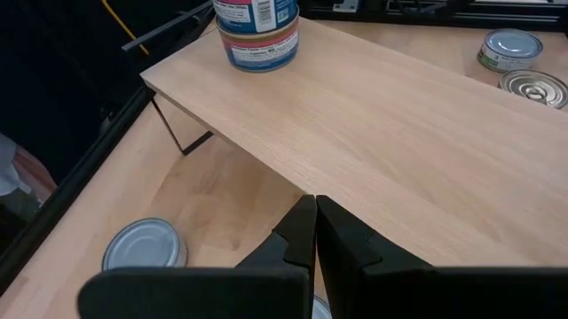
The camera sees pixel (23, 206) at a depth of 1.181 m.
Between pixel (82, 71) and pixel (443, 177), the lens is nearest to pixel (443, 177).
From the lens, pixel (473, 48) is about 0.541 m away.
The estimated distance from pixel (82, 71) to pixel (159, 260) is 1.631 m.
The z-distance from the camera to pixel (13, 89) is 1.076 m.
In the comparison between pixel (318, 159) and pixel (159, 260), the closer to the camera is pixel (318, 159).
